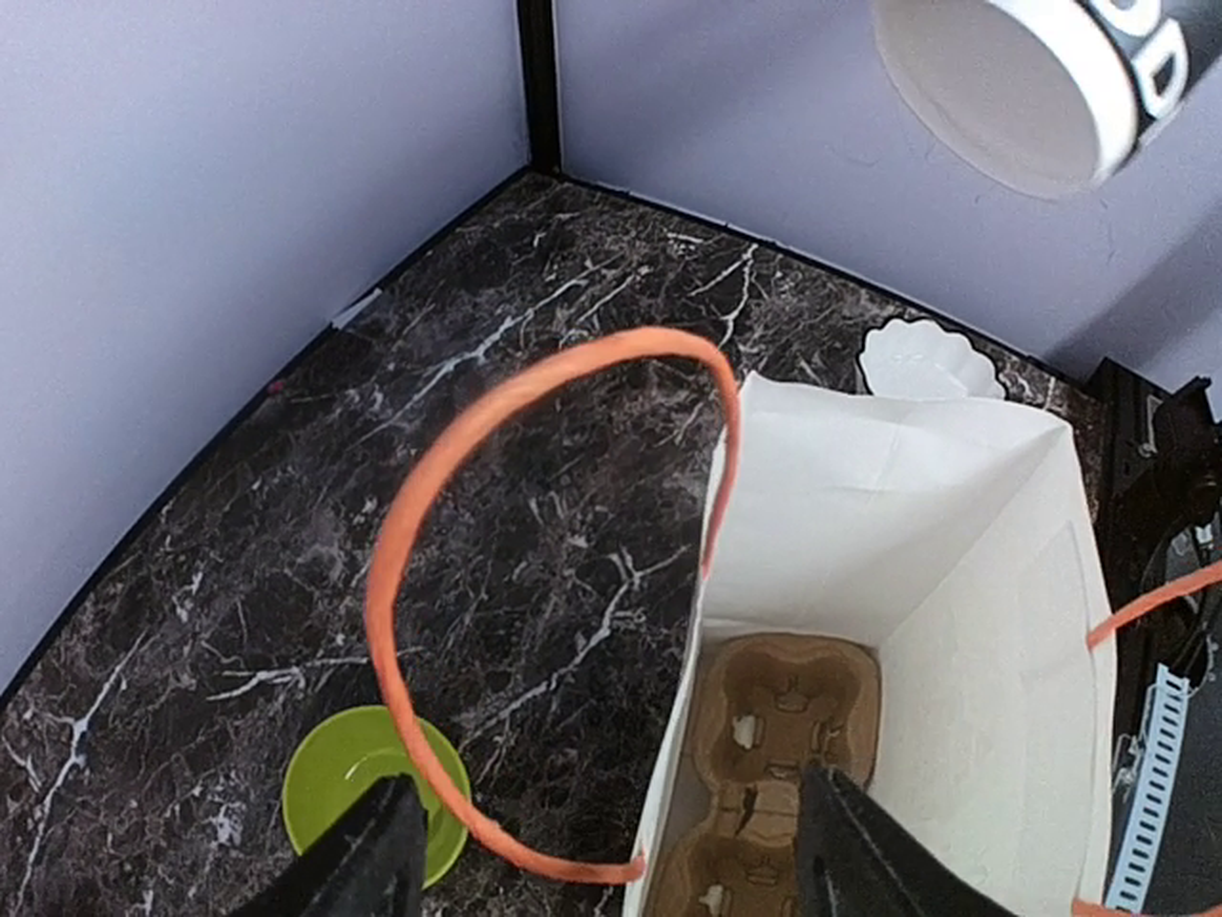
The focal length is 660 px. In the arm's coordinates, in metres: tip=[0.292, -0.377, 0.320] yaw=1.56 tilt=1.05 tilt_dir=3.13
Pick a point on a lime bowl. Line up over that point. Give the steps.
Lime bowl: at (354, 749)
Where the gripper would land: (609, 858)
Gap right in the picture ≈ -0.153 m
Gap up in the picture ≈ 0.057 m
Picture right, in the arm's axes = (cos(yaw), sin(yaw)) = (cos(1.56), sin(1.56)) = (0.011, 1.000)
Picture up, in the arm's axes = (-sin(yaw), cos(yaw)) = (-1.000, 0.011)
Move = gap right * picture right + gap up * picture up = -0.153 * (0.011, 1.000) + 0.057 * (-1.000, 0.011) = (-0.059, -0.152) m
New position = tip + move = (0.292, -0.377) + (-0.059, -0.152) = (0.233, -0.529) m
Length of the move = sqrt((-0.059)^2 + (-0.152)^2) = 0.163 m
Lined up before the move (within 0.02 m)? 0.163 >= 0.02, so no
